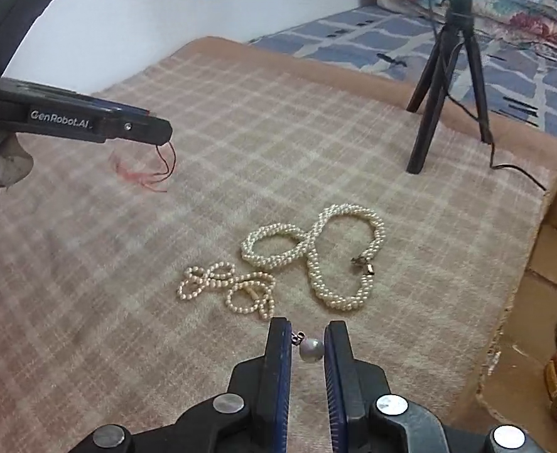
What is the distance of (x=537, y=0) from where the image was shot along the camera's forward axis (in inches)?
28.29

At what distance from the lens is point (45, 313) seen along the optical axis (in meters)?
0.265

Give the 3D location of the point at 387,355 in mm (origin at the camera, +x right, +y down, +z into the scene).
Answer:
(69, 83, 233)

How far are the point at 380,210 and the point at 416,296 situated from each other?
0.313 feet

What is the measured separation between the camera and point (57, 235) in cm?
32.5

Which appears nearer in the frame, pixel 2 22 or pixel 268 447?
pixel 268 447

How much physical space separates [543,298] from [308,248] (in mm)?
195

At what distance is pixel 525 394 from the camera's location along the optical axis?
19.4 cm

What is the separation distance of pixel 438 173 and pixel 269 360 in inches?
13.45

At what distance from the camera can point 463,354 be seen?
0.746 feet

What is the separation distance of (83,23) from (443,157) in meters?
0.544

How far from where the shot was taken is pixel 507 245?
11.67 inches

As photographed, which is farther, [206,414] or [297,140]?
[297,140]

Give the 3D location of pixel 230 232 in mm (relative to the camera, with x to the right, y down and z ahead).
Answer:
(-40, 5, 322)

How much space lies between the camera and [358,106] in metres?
0.479

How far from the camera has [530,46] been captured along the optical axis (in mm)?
818

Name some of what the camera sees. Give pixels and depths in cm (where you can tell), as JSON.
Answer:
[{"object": "long pearl necklace", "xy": [336, 255]}, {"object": "black tripod", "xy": [429, 124], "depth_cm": 37.2}, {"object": "smaller pearl strand", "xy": [228, 284]}, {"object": "grey pearl pendant", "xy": [312, 350], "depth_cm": 12.6}]

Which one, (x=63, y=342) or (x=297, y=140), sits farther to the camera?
(x=297, y=140)
